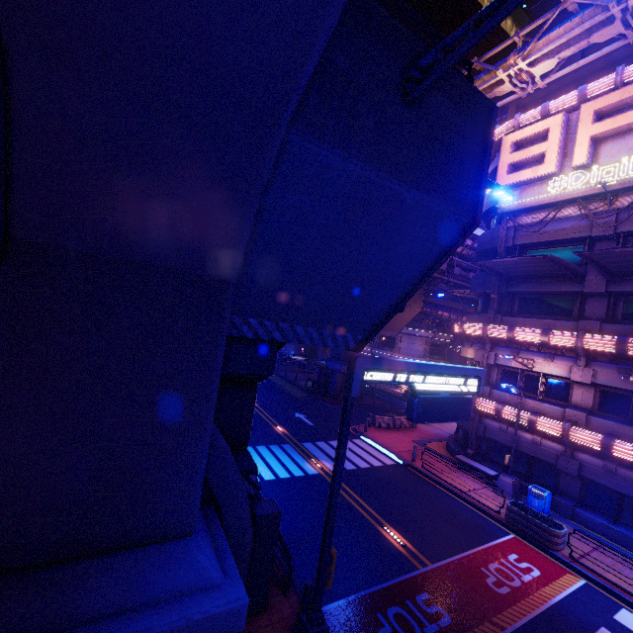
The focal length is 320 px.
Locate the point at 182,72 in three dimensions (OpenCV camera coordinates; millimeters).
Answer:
(-1347, -2451, 3182)

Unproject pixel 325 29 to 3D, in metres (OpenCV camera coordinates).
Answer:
(0.09, -2.78, 3.06)

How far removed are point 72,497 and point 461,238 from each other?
8180mm

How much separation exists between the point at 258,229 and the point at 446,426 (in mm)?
29815

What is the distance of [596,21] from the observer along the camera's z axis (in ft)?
48.2

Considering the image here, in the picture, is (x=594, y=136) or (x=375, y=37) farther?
(x=594, y=136)

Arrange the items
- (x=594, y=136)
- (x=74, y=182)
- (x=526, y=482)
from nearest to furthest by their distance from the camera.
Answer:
(x=74, y=182)
(x=594, y=136)
(x=526, y=482)

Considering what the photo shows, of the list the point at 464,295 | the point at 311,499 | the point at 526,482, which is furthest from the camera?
the point at 464,295

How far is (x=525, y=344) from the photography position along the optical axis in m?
18.7

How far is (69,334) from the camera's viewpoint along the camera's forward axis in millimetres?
3797

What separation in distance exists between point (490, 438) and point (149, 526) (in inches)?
849

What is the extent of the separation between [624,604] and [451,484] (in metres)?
7.40

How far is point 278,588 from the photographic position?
30.4 feet

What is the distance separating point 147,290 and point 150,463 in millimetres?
2366

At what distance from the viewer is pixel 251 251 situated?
6.15 m

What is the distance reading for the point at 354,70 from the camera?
5195mm

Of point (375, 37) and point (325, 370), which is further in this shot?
point (325, 370)

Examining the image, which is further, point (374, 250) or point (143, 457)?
point (374, 250)

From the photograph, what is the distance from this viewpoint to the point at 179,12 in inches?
110

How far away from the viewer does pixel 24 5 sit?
2.62 meters

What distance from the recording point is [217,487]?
6285 mm

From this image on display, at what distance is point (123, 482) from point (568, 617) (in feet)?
46.9

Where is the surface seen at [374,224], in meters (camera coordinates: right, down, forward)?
(1.16, -1.86, 6.37)
